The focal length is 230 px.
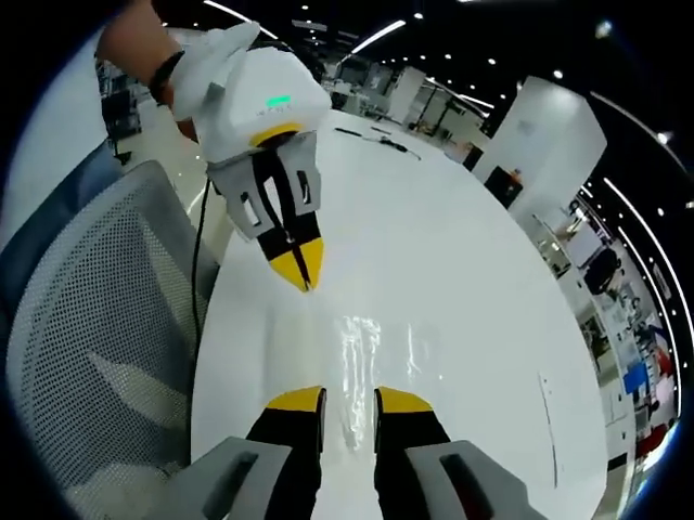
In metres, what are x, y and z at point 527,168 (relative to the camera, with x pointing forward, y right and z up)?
(1.685, 1.938, 1.179)

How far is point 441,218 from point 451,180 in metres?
0.50

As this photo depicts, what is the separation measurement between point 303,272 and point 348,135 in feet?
2.82

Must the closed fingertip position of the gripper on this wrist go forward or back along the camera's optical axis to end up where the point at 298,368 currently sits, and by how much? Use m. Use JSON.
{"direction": "forward", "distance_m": 0.097}

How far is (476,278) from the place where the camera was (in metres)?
0.45

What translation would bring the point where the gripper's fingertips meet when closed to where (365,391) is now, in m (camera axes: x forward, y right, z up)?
(0.104, 0.009, -0.071)

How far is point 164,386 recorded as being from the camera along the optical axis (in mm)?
154

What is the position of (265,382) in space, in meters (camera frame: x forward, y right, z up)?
(0.203, -0.083, -0.106)

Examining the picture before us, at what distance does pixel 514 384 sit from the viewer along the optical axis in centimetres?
29.9

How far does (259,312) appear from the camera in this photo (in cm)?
25.0

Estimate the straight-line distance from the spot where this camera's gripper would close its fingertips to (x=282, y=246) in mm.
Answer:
116

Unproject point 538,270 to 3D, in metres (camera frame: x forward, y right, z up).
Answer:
(0.696, 0.779, 0.031)

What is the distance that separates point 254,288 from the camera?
267 mm

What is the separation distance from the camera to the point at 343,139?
77.1 centimetres

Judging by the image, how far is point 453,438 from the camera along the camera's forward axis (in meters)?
0.22

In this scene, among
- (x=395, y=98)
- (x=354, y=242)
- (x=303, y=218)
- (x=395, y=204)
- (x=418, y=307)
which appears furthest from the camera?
(x=395, y=98)

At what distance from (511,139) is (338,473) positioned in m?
3.11

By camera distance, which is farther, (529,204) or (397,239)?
(529,204)

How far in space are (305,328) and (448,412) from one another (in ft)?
0.70

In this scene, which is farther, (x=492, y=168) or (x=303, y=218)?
(x=492, y=168)

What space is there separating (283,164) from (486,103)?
237.47 inches

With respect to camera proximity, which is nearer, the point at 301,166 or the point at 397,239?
the point at 301,166

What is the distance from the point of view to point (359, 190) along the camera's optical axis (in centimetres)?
51.3

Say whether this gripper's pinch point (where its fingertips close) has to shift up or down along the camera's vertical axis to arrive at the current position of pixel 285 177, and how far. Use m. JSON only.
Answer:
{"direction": "up", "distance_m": 0.127}

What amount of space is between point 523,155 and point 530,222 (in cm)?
77.0

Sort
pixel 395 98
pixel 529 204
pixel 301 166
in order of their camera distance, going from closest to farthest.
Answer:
pixel 301 166 < pixel 529 204 < pixel 395 98

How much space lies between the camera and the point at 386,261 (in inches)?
14.92
